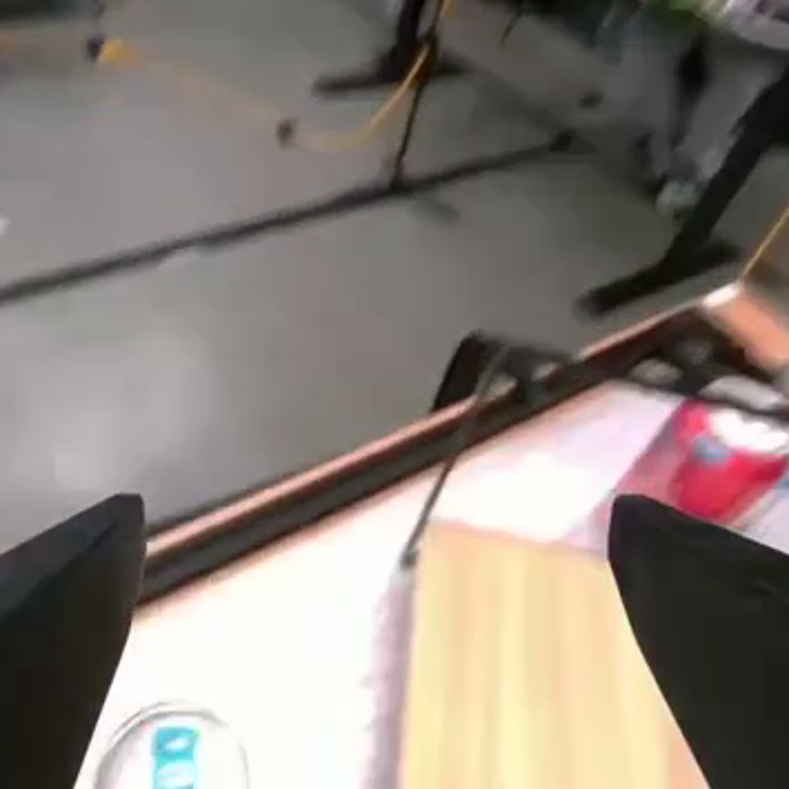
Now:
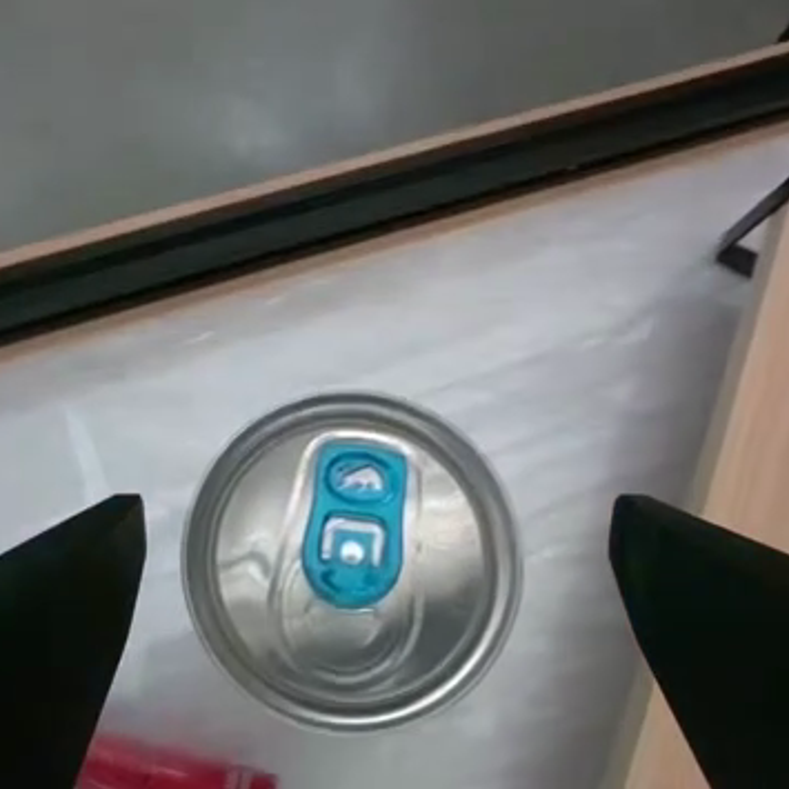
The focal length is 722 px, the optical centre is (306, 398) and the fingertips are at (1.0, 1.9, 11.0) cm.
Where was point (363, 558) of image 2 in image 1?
[180, 786]
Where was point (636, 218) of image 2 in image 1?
[351, 546]
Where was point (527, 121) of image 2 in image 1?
[275, 496]
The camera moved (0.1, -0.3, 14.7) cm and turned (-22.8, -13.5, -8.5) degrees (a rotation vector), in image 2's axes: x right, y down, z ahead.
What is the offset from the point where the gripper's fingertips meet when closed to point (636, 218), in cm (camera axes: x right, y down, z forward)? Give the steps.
In image 1: (351, 546)
Lens distortion: small
Corrected for the turn = (351, 546) rotated by (22.8, 13.5, 8.5) degrees = (527, 273)
Shift in x = 527 - 636 = -109 px
Pixels from centre = 527 - 306 = 221 px
Depth = (focal length × move right - pixels from centre × move ahead) / shift = (722 × 0.1 - 221 × 14.7) / (-109) = (72.2 - 3248.7) / (-109) = -3176.5 / (-109) = 29.1 cm
Right of the camera ≈ 13.5 cm
Down from the camera ≈ -7.3 cm
From the fingertips = (right, down, depth) - fingertips = (13.5, -7.3, 29.1) - (1.0, 1.9, 11.0) = (12.5, -9.2, 18.1) cm
Between the fingers? no
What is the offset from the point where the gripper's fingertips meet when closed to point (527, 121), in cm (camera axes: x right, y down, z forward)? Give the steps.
In image 1: (275, 496)
Lens distortion: small
Corrected for the turn = (275, 496) rotated by (22.8, 13.5, 8.5) degrees = (457, 210)
Shift in y = 210 - 121 = 89 px
Pixels from centre = 210 - 398 = -188 px
Depth = (focal length × move down - pixels from centre × move ahead) / shift = (722 × (-0.3) - (-188) × 14.7) / 89 = (-216.6 - (-2763.6)) / 89 = 2547 / 89 = 28.6 cm
Right of the camera ≈ 8.8 cm
Down from the camera ≈ -11.1 cm
From the fingertips = (right, down, depth) - fingertips = (8.8, -11.1, 28.6) - (1.0, 1.9, 11.0) = (7.8, -13.0, 17.6) cm
Between the fingers? no
